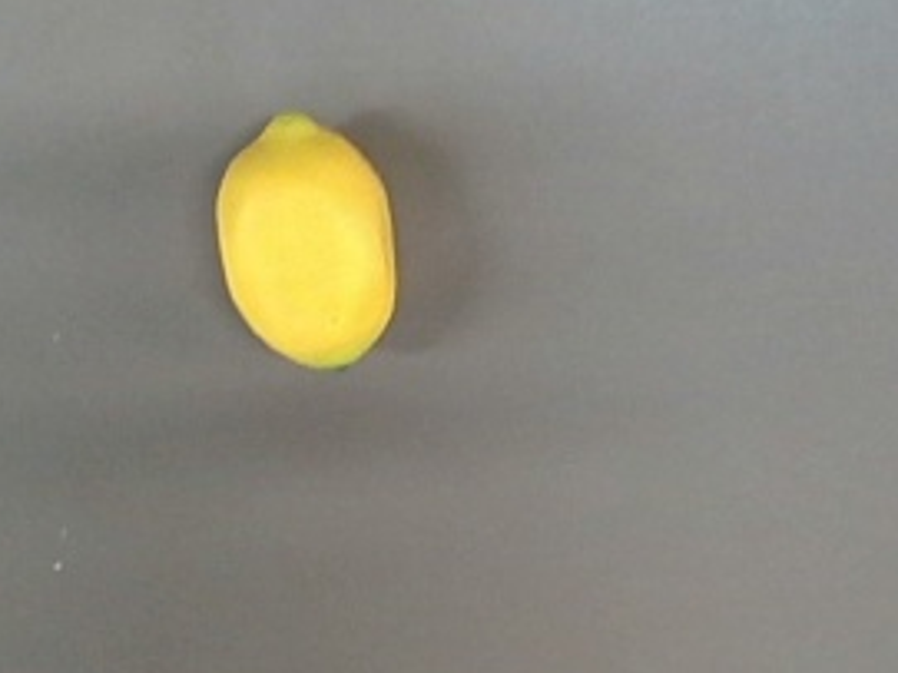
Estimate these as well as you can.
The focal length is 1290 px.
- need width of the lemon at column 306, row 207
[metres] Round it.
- Best guess: 0.06 m.
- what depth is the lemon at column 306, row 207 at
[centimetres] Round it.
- That's 44 cm.
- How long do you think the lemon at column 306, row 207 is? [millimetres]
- around 89 mm
